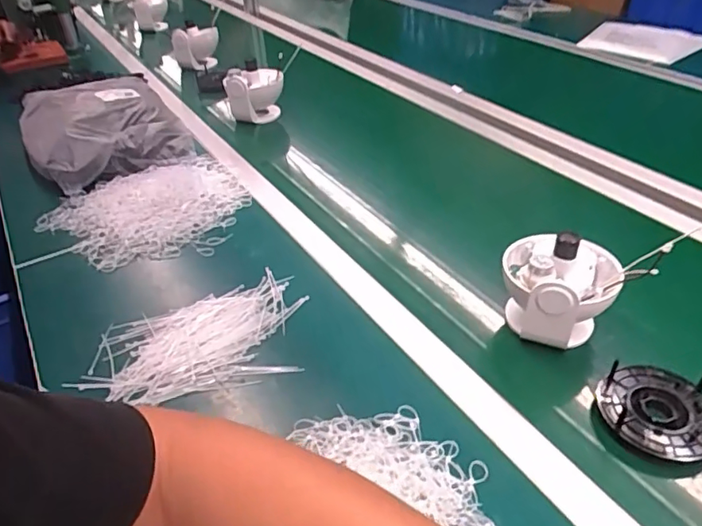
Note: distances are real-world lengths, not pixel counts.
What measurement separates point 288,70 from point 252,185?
0.343 meters

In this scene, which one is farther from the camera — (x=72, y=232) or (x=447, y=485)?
(x=72, y=232)

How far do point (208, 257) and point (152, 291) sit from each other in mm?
91

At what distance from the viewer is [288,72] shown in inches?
42.41

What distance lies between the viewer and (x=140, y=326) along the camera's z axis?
0.618 metres

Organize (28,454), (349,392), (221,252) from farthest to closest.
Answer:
(221,252), (349,392), (28,454)

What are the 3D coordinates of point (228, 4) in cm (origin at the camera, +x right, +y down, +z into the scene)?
(-41.3, -87.1, 182.5)

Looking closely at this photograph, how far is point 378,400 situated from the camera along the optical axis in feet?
1.734

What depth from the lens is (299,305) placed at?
63.9 cm

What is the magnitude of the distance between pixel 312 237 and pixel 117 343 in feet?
1.036

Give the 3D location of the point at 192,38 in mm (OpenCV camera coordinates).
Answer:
(-371, -526, 1268)

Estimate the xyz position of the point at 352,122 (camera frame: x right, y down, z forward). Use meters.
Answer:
(0.003, -0.311, 1.208)

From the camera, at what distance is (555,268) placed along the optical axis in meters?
0.551

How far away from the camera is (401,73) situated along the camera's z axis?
128.2 cm

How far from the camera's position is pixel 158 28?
5.219ft

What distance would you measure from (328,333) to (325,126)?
0.701 m

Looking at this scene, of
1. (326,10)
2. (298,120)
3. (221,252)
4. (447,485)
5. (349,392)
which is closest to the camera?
(447,485)

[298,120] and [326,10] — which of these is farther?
[326,10]

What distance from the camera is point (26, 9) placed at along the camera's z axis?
3.751 feet

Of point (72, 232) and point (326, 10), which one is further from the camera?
point (326, 10)

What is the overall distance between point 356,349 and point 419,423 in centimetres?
10.6

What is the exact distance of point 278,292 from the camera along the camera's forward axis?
0.659 meters

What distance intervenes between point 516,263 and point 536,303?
76mm
